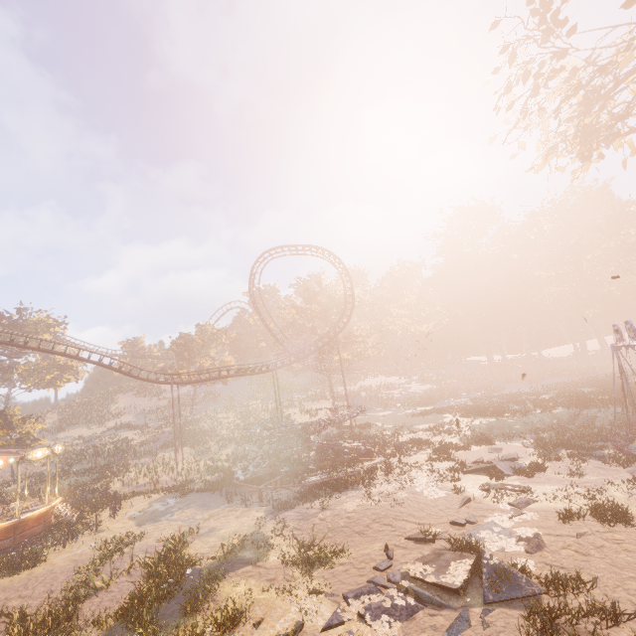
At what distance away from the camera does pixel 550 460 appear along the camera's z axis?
62.3 ft

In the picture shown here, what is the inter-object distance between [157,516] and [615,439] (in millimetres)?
27690

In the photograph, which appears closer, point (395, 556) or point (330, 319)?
point (395, 556)

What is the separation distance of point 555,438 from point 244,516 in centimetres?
2200

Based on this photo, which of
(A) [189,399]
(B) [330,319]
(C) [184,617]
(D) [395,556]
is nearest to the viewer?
(C) [184,617]

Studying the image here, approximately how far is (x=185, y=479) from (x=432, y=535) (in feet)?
71.2

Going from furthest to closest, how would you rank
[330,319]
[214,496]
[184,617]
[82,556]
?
[330,319] → [214,496] → [82,556] → [184,617]

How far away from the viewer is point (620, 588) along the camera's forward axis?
341 inches

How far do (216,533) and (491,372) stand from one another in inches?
2464

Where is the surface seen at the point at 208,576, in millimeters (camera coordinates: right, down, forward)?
(-3987, 9400, 11547)

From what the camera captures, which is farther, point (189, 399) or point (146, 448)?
point (189, 399)

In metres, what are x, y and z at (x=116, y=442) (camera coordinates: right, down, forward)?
(-27.31, 16.93, 43.16)

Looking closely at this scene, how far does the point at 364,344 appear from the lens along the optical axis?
159 feet

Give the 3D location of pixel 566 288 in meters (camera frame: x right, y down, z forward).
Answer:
(54.89, -6.46, 70.12)

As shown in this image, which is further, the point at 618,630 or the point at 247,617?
the point at 247,617

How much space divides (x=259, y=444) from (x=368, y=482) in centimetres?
2109

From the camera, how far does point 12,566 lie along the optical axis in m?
15.4

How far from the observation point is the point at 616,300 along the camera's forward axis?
75875mm

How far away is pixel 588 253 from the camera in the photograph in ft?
256

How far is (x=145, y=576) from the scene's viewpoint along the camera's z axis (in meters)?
12.2

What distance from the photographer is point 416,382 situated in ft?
213

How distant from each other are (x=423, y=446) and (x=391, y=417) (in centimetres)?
1465

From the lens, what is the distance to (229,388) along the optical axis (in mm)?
73000
